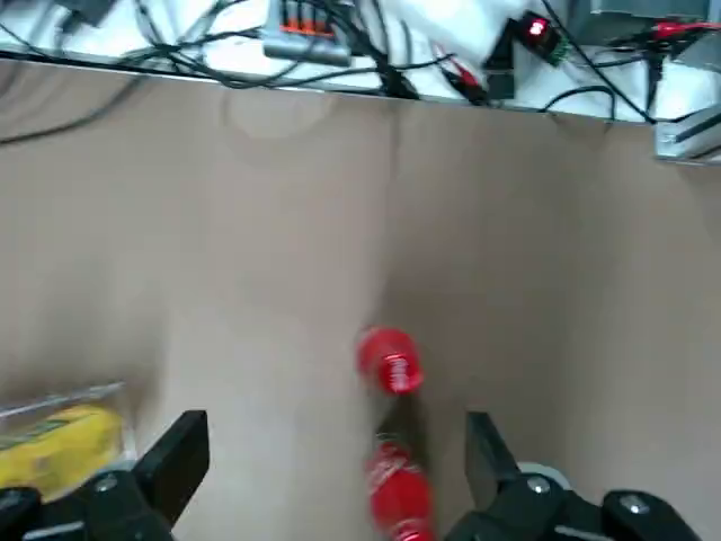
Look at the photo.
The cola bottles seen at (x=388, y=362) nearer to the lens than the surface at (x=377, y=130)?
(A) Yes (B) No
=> A
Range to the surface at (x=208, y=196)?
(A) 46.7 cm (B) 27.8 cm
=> A
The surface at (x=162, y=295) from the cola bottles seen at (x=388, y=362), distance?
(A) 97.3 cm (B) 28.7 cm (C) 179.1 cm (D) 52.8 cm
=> B
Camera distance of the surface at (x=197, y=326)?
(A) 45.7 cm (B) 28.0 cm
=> A
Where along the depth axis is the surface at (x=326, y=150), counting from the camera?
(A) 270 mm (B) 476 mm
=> B
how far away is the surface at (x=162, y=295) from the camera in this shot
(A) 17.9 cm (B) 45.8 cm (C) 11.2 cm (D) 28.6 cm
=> B
